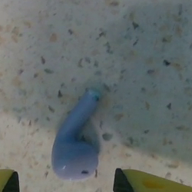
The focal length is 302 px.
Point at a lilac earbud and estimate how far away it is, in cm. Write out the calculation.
Pixel: (72, 146)
Opposite edges: (75, 179), (75, 105)
Apparent size = 179 - 105 = 74 px
Physical size ≈ 2.6 cm
Distance from the camera = focal length * physical size / apparent size = 302 * 2.6 / 74 = 10.6 cm
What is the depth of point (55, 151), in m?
0.108
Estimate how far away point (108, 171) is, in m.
0.110
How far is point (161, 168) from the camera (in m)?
0.105
